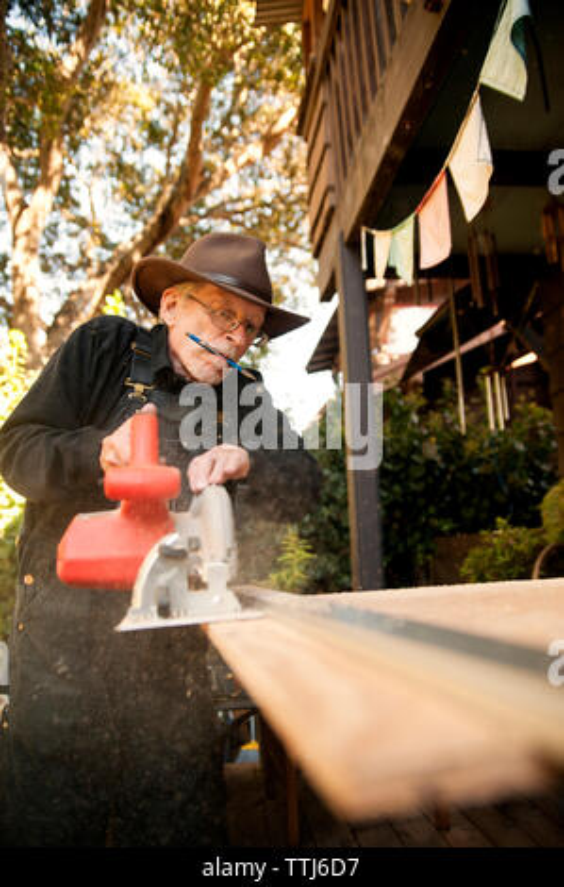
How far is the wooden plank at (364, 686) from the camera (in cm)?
42.2
